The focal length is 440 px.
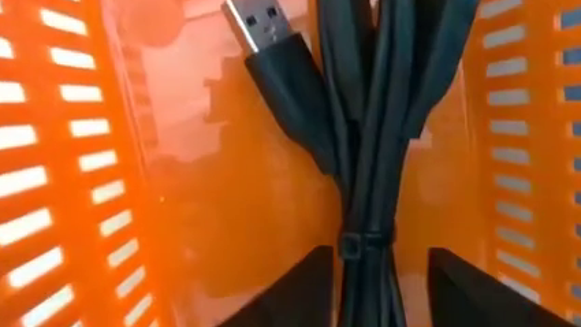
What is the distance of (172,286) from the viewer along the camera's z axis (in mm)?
130

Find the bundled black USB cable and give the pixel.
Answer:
[368, 214]

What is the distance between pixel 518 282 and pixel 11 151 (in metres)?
0.127

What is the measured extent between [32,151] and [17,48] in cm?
1.9

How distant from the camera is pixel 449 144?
0.430ft

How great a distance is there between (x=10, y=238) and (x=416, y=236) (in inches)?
4.08

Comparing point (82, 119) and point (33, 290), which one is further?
point (82, 119)

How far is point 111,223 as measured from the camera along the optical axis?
10.7 cm

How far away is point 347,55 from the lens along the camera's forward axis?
0.292ft

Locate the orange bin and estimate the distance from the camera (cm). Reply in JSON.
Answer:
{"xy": [21, 214], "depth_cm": 8.1}

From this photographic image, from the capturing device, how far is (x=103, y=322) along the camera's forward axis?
0.322 ft

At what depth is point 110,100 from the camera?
0.390ft

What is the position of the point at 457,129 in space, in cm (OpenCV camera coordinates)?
(5.1, -1.0, 13.1)

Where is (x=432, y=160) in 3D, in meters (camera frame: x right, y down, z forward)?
(0.044, -0.001, 0.132)

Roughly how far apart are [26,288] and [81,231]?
18 millimetres

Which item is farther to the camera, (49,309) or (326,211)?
(326,211)

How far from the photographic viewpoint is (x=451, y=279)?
83mm

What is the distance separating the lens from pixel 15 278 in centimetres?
7.8

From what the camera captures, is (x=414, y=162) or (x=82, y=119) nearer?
(x=82, y=119)
